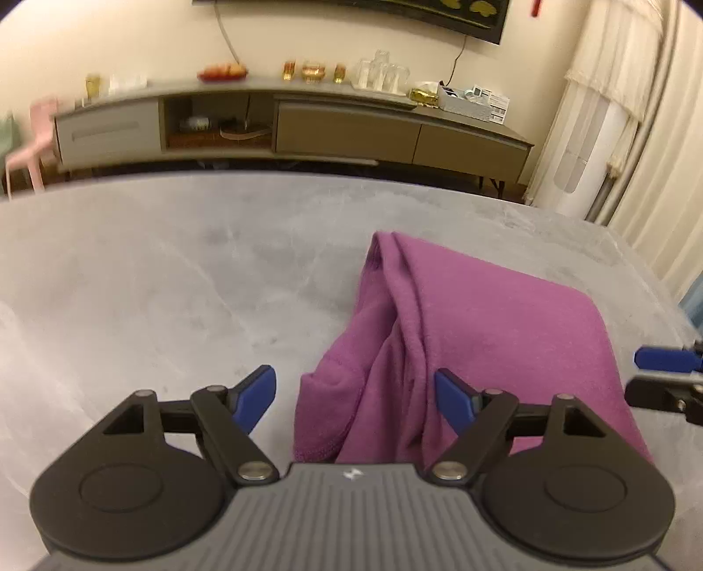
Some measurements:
Query: Please tell me the depth of point (109, 343) as seen from the camera. (in metres)
Result: 0.18 m.
Query: Of point (394, 91) and point (161, 275), which one is farther from the camera?
Result: Point (394, 91).
Query: Where in the image can you see any counter?
Result: (176, 272)
Query: Does the photo show a folded garment? (Y/N)
Result: Y.
